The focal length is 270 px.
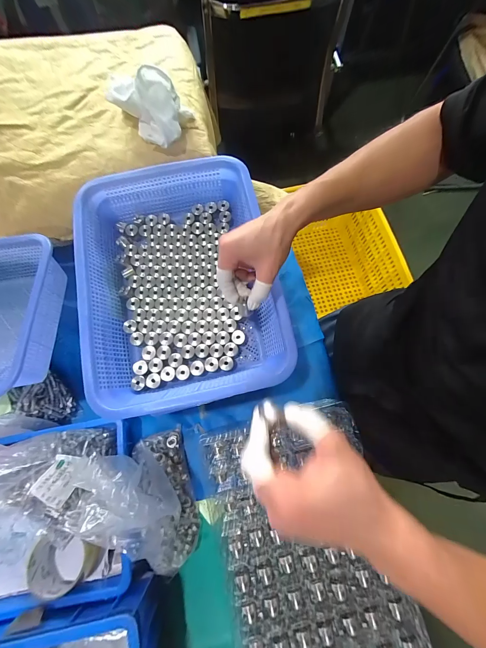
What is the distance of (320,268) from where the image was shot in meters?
1.092

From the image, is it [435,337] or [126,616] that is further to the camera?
[126,616]

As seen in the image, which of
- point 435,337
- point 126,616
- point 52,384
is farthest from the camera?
point 52,384

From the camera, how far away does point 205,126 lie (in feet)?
1.688

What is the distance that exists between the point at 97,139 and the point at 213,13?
605mm

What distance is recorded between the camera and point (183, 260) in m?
0.454

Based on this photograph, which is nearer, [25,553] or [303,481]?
[303,481]

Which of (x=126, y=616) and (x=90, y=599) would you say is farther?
(x=90, y=599)

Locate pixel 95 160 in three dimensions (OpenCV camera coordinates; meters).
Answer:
(-0.266, -0.295, 0.483)

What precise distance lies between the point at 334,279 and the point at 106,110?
34.58 inches

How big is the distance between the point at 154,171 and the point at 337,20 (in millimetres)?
960

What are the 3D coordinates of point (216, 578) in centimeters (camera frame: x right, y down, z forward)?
(-4.2, 40.6, 42.9)

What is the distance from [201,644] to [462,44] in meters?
2.230

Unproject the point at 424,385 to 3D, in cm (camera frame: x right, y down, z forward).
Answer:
(19.6, 6.6, 29.1)

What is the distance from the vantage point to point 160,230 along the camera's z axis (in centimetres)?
46.4

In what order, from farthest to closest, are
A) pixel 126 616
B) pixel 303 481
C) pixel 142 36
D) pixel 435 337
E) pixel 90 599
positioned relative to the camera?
pixel 142 36
pixel 90 599
pixel 126 616
pixel 435 337
pixel 303 481

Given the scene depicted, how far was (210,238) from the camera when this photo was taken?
18.17 inches

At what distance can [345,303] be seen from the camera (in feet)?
3.427

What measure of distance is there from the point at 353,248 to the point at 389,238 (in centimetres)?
21.5

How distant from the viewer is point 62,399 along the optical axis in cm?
49.7

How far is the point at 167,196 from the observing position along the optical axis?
457mm

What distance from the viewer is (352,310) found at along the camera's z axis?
0.496m

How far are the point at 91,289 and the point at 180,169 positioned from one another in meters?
0.230
